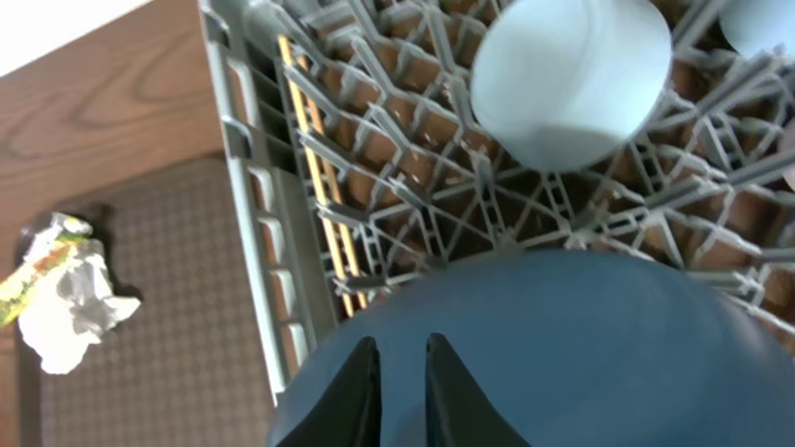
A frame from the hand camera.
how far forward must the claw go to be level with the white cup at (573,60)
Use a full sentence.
Measured along the approach axis, the fingertips are short of the white cup at (573,60) by 157 millimeters.
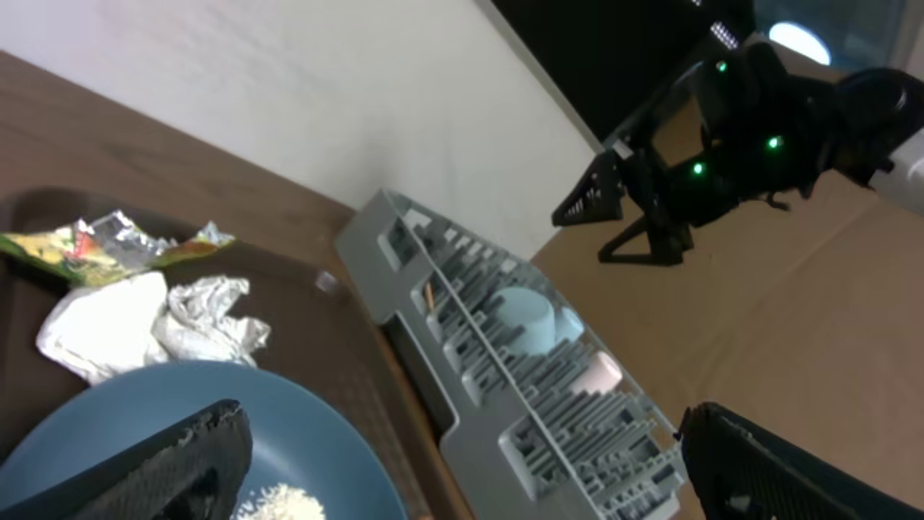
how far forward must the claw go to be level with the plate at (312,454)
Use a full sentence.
Measured along the approach axis, the fingertips are short of the plate at (312,454) by 149 millimeters.
